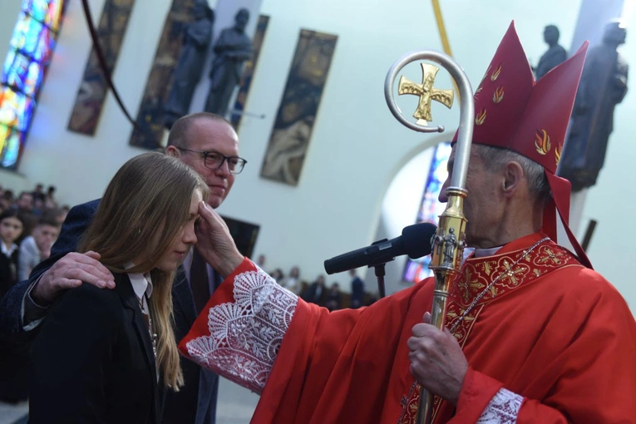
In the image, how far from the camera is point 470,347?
1851 millimetres

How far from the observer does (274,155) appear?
13.9 meters

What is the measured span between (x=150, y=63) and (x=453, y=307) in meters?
13.1

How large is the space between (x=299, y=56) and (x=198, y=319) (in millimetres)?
12186

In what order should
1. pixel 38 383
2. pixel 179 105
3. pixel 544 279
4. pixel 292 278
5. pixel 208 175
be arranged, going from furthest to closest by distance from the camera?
pixel 292 278 > pixel 179 105 > pixel 208 175 > pixel 544 279 > pixel 38 383

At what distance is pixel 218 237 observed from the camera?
6.95 feet

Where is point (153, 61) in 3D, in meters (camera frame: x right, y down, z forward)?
(-3.05, -2.79, 14.21)

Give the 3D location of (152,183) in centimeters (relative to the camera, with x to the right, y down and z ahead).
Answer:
(-39, -7, 182)

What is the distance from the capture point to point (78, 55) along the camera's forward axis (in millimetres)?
14484

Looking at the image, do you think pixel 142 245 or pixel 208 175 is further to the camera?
pixel 208 175

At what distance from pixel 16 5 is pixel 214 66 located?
4.14m

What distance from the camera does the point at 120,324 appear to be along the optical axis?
5.42 ft

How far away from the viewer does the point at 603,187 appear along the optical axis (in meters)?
13.1

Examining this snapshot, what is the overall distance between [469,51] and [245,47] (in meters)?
4.58

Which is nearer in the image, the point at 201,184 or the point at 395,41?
the point at 201,184

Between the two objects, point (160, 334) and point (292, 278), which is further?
point (292, 278)

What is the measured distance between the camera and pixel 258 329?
7.04 feet

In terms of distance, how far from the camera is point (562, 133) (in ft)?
6.53

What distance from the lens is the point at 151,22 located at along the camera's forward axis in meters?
14.3

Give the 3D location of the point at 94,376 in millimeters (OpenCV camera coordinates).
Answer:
(-459, 337, 1575)

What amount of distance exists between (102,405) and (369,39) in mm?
12861

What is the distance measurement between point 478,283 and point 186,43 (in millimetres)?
10164

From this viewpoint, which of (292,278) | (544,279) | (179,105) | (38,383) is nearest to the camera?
(38,383)
